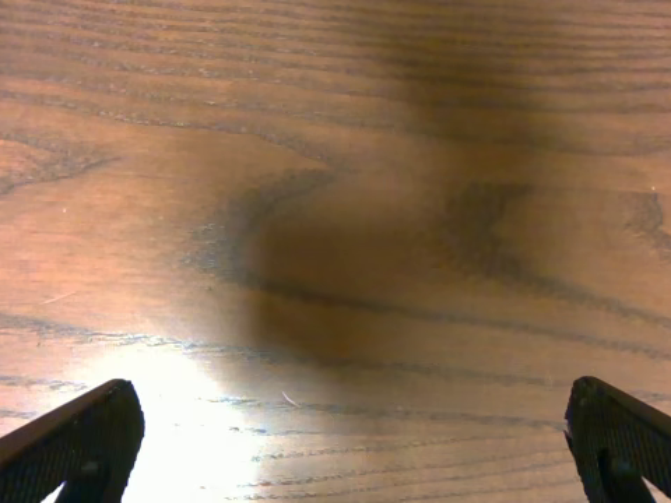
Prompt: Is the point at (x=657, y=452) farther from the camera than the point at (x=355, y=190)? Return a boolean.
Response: False

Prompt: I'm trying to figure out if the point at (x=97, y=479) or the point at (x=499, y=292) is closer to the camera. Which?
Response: The point at (x=97, y=479)

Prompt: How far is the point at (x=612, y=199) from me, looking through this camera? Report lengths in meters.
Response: 0.181 m

